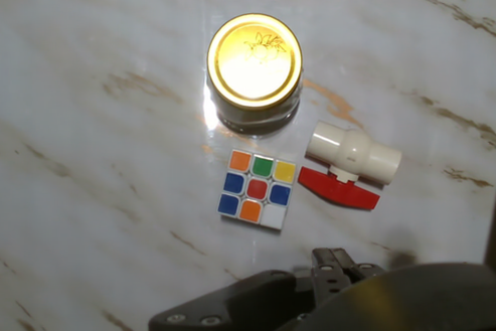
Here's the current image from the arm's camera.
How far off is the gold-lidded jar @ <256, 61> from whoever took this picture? 33.7 centimeters
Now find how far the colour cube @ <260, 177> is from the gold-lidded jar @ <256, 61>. 9.1 centimeters
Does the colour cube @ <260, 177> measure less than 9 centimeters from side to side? Yep
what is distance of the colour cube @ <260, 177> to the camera 36.4 centimeters
